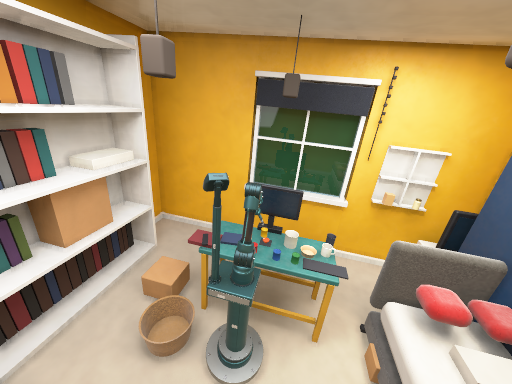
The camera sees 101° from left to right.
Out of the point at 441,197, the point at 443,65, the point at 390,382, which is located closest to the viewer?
the point at 390,382

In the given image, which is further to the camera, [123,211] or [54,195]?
[123,211]

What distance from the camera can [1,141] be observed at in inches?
56.33

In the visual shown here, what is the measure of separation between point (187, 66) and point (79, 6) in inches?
43.15

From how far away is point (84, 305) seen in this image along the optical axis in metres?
2.00

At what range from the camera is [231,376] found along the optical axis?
1.60 m

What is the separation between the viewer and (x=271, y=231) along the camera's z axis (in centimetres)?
219.7

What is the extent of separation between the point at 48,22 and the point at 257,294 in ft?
9.40

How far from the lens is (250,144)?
292.8cm

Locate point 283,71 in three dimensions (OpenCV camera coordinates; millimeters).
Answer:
(328, -1438, 2527)

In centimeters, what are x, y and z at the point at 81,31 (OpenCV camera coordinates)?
(-130.8, -120.3, 158.7)

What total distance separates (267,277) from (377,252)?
1674mm

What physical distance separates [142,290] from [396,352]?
235.5cm

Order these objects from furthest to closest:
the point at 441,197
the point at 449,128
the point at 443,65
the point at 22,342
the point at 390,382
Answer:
1. the point at 441,197
2. the point at 449,128
3. the point at 443,65
4. the point at 22,342
5. the point at 390,382

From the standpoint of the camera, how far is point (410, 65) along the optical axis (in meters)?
2.23

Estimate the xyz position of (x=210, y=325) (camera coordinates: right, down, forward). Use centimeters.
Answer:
(-42.8, 125.5, 199.1)

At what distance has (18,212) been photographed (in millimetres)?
1726

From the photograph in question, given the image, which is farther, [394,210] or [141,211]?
[394,210]

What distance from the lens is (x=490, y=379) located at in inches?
48.49

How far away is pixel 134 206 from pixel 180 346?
1.67m

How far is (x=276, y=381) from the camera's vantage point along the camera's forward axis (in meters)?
1.63

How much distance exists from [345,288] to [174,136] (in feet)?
10.18

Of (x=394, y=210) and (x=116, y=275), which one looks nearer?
(x=116, y=275)
